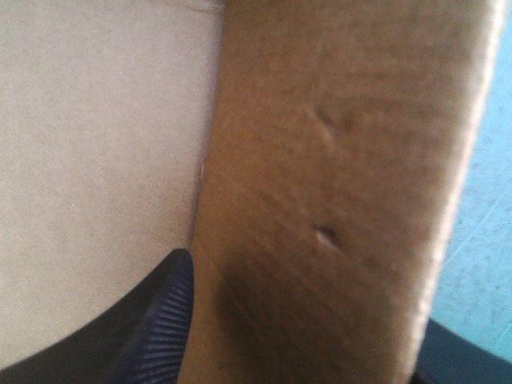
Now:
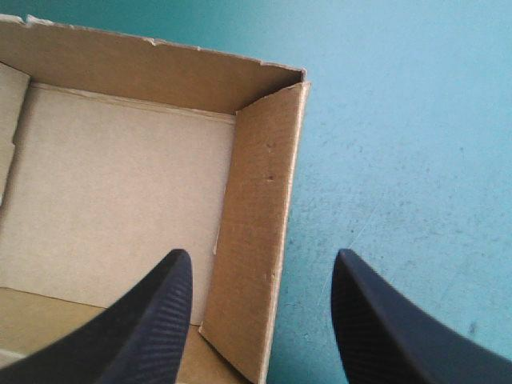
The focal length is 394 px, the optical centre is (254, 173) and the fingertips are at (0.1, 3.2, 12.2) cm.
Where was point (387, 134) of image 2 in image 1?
out of view
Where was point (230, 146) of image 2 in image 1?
[211, 55]
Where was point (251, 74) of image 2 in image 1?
out of view
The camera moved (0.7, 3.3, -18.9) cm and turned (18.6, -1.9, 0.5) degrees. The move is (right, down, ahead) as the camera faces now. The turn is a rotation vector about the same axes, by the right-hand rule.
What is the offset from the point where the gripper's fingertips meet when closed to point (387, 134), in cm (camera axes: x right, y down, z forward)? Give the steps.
Same point in image 1: out of view, so can't triangulate
Depth ~ 34.0 cm
Right of the camera = (x - centre x) * depth / focal length = (387 - 254) * 34.0 / 394 = 11.5 cm
Down from the camera = (y - centre y) * depth / focal length = (134 - 173) * 34.0 / 394 = -3.4 cm
From the fingertips = (right, down, depth) - fingertips = (11.5, -3.4, 34.0) - (0.1, 3.2, 12.2) = (11.4, -6.6, 21.8) cm
Between the fingers? no
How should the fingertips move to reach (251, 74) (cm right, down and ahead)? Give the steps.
Same point in image 1: out of view, so can't triangulate
Depth ~ 25.3 cm
Right of the camera = (x - centre x) * depth / focal length = (251 - 254) * 25.3 / 394 = -0.2 cm
Down from the camera = (y - centre y) * depth / focal length = (74 - 173) * 25.3 / 394 = -6.4 cm
From the fingertips = (right, down, depth) - fingertips = (-0.2, -6.4, 25.3) - (0.1, 3.2, 12.2) = (-0.3, -9.6, 13.1) cm
Between the fingers? no
